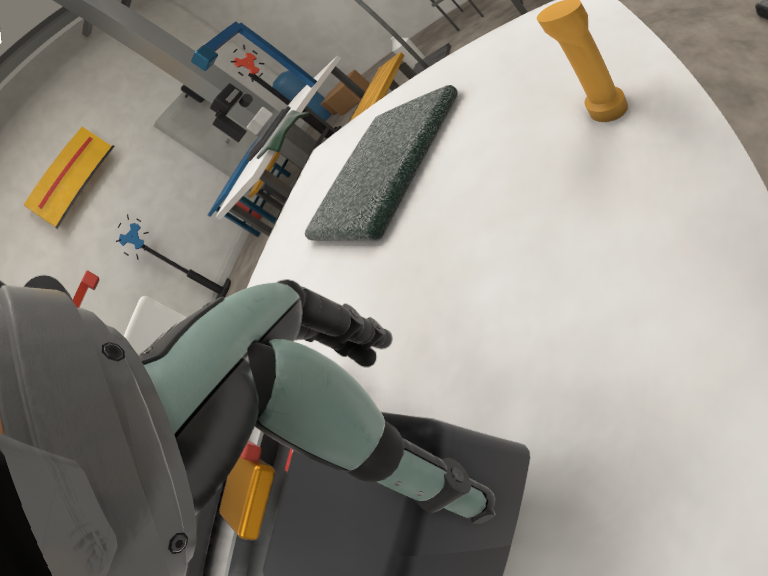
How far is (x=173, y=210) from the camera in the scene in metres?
4.30

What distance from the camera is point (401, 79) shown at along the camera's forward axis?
11.795 feet

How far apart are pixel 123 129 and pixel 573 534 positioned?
6.02m

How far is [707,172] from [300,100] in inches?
120.36

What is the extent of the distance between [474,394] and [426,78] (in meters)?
0.74

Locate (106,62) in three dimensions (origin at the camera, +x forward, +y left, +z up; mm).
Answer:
(3421, 4597, 3735)

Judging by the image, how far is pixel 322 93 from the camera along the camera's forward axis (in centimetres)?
619.9

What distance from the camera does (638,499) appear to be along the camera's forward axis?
14.0 centimetres

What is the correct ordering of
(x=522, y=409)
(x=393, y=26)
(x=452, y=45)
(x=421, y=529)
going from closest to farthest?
(x=421, y=529), (x=522, y=409), (x=452, y=45), (x=393, y=26)

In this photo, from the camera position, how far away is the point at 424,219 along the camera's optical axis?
1.440 feet

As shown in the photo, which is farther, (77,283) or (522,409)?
(77,283)

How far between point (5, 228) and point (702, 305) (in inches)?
223.85

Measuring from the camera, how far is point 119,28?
2.05 meters

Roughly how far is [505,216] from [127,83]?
6.38 meters

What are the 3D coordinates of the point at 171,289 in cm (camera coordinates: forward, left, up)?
(416.0, 298.3, -2.1)

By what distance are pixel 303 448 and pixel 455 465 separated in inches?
2.07

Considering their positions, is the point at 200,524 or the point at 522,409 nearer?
the point at 522,409

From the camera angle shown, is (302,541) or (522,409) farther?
(522,409)

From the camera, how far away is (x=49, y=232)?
292.0cm

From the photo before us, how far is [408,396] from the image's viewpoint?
0.32m

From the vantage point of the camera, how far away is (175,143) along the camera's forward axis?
4371 mm

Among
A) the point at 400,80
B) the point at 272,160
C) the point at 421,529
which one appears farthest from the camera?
the point at 272,160

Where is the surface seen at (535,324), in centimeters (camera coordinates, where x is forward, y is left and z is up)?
(25.9, -12.3, -3.0)
